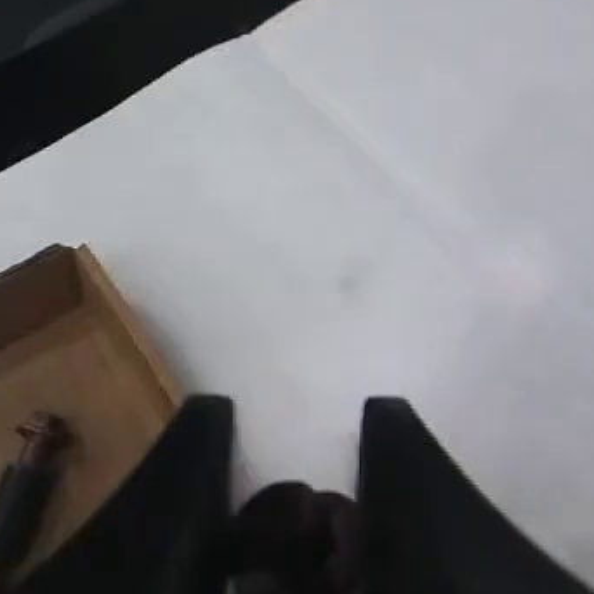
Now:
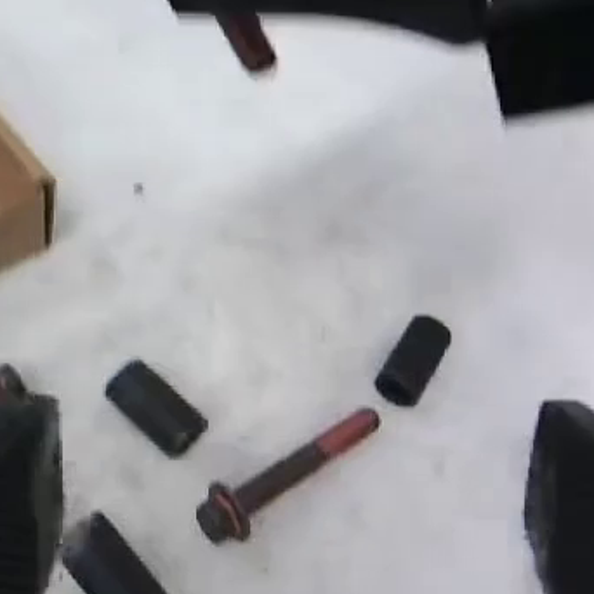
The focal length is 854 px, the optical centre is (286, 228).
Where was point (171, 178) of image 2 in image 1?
hidden
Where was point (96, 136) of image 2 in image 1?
[312, 407]
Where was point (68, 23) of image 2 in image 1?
[280, 247]
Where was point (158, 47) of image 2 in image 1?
[374, 273]
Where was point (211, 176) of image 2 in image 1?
hidden
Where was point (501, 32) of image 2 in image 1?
moved
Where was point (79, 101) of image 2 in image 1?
[293, 358]
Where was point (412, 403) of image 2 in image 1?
out of view
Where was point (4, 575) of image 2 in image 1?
on the gripper
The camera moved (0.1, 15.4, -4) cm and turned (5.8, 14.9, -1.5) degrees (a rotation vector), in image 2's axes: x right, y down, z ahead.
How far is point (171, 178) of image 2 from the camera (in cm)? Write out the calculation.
Match in image 1: hidden, so can't triangulate
Estimated depth ≈ 37.9 cm
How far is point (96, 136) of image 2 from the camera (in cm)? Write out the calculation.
Match in image 1: (312, 407)
Lens distortion: small
Without the rotation = (312, 407) rotated by (-5.8, -14.9, 1.5) degrees = (78, 504)
Disparity in y = 504 − 136 = 368 px
Pixels from centre = 504 − 228 = 276 px
Depth = (focal length × move down − pixels from centre × move ahead) ÷ disparity = (854 × 15.4 − 276 × (-4)) ÷ 368 = (13151.6 − (-1104)) ÷ 368 = 14255.6 ÷ 368 = 38.7 cm
